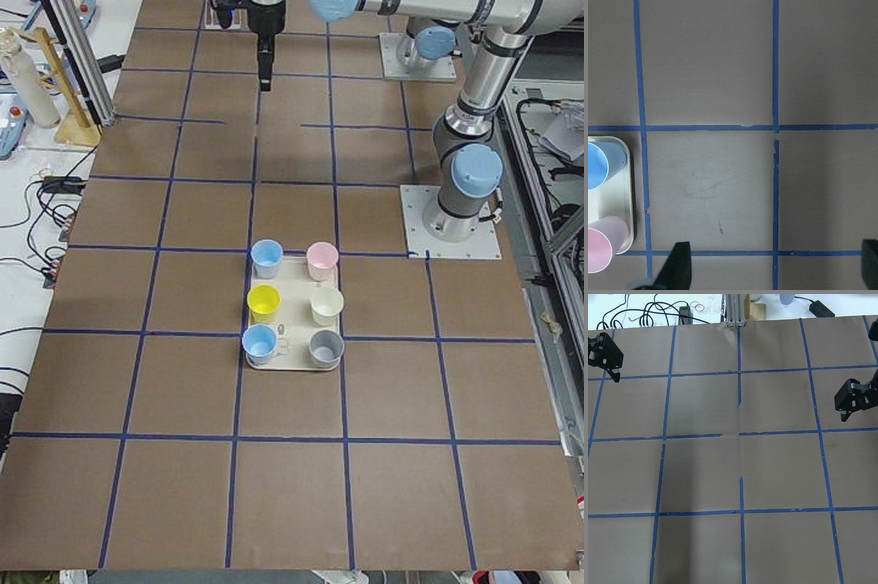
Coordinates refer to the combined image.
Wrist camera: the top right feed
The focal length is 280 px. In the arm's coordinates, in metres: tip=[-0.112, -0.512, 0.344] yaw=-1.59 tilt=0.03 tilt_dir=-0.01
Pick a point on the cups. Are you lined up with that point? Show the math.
Cups: pixel (613, 232)
Going straight down, the gripper lands at: (761, 162)
Error right in the picture ~ -0.253 m
Error up in the picture ~ -0.109 m
Picture right, in the arm's axes = (cos(yaw), sin(yaw)) = (cos(-1.59), sin(-1.59)) = (-0.019, -1.000)
Picture up, in the arm's axes = (-sin(yaw), cos(yaw)) = (1.000, -0.019)
Move = error right * picture right + error up * picture up = -0.253 * (-0.019, -1.000) + (-0.109) * (1.000, -0.019) = (-0.104, 0.255) m
Goal = tip + move = (-0.112, -0.512) + (-0.104, 0.255) = (-0.216, -0.257) m
Length of the move = sqrt((-0.104)**2 + 0.255**2) = 0.275 m
Lined up (within 0.02 m)? 0.275 >= 0.02, so no
